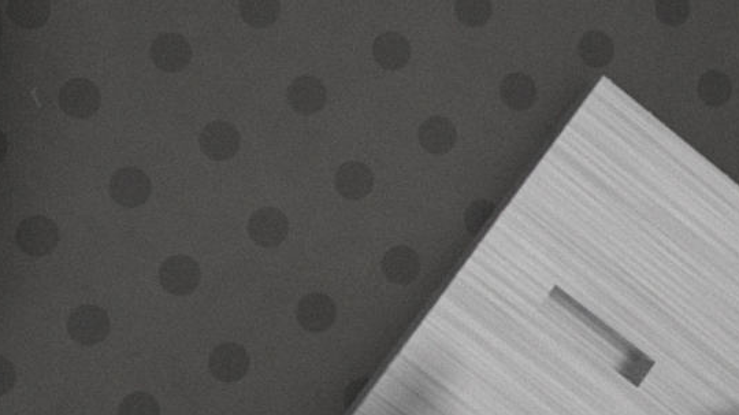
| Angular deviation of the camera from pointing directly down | 7 deg |
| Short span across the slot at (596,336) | 1.0 cm |
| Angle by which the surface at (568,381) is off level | 0 deg |
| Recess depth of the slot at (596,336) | 1.0 cm |
